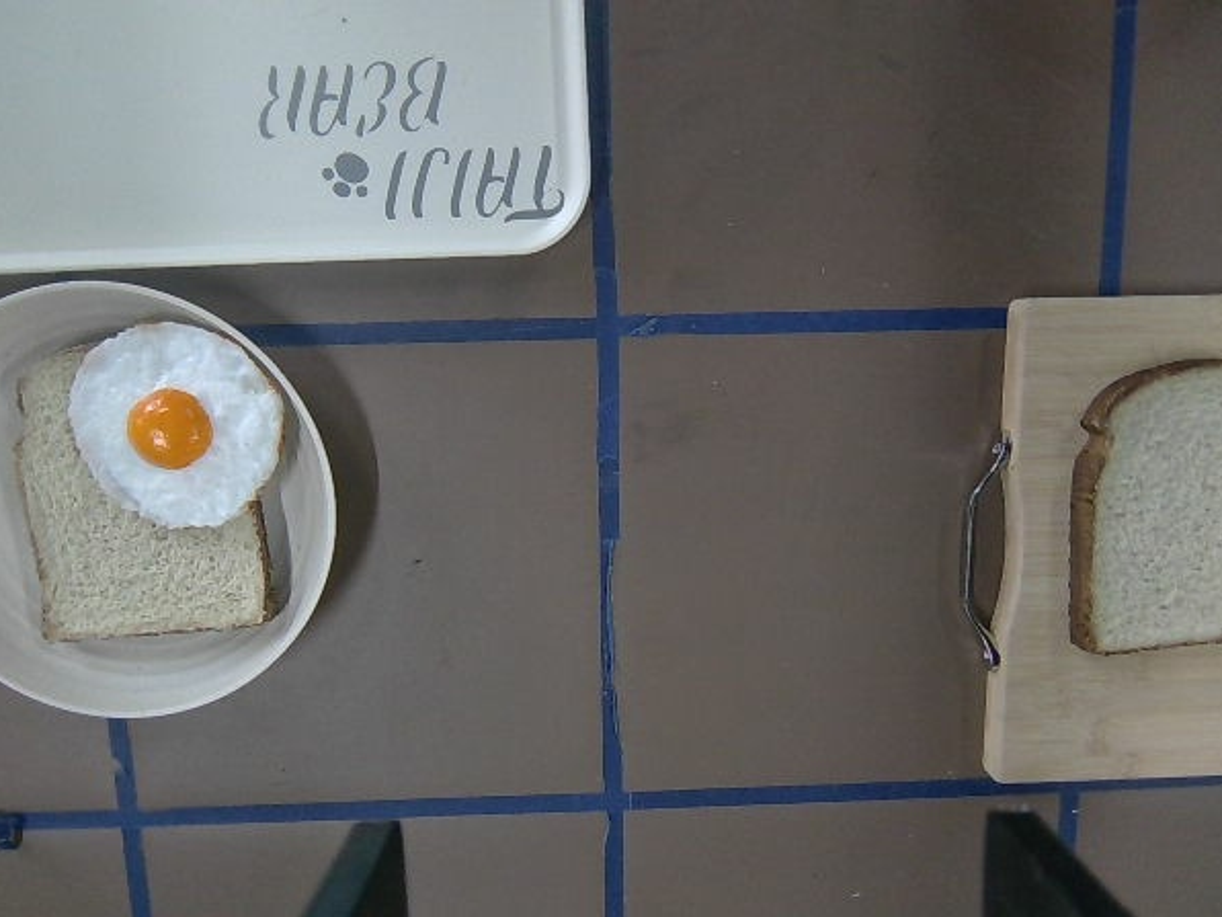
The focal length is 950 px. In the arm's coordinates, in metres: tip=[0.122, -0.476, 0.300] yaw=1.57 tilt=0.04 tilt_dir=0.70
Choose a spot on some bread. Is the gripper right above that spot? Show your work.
Bread: pixel (1171, 470)
Spot straight below the gripper: (627, 534)
Error right in the picture ≈ 0.254 m
Error up in the picture ≈ 0.030 m
Picture right, in the arm's axes = (cos(yaw), sin(yaw)) = (cos(1.57), sin(1.57)) = (0.001, 1.000)
Picture up, in the arm's axes = (-sin(yaw), cos(yaw)) = (-1.000, 0.001)
Move = error right · picture right + error up · picture up = 0.254 · (0.001, 1.000) + 0.030 · (-1.000, 0.001) = (-0.030, 0.254) m
New position = tip + move = (0.122, -0.476) + (-0.030, 0.254) = (0.092, -0.222) m
Length of the move = √((-0.030)² + 0.254²) = 0.256 m
Lined up (within 0.02 m)? 0.256 ≥ 0.02, so no
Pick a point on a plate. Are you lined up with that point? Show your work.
Plate: pixel (142, 675)
Spot straight below the gripper: (627, 534)
Error right in the picture ≈ -0.234 m
Error up in the picture ≈ -0.063 m
Picture right, in the arm's axes = (cos(yaw), sin(yaw)) = (cos(1.57), sin(1.57)) = (0.001, 1.000)
Picture up, in the arm's axes = (-sin(yaw), cos(yaw)) = (-1.000, 0.001)
Move = error right · picture right + error up · picture up = -0.234 · (0.001, 1.000) + (-0.063) · (-1.000, 0.001) = (0.063, -0.234) m
New position = tip + move = (0.122, -0.476) + (0.063, -0.234) = (0.185, -0.710) m
Length of the move = √(0.063² + (-0.234)²) = 0.242 m
Lined up (within 0.02 m)? 0.242 ≥ 0.02, so no
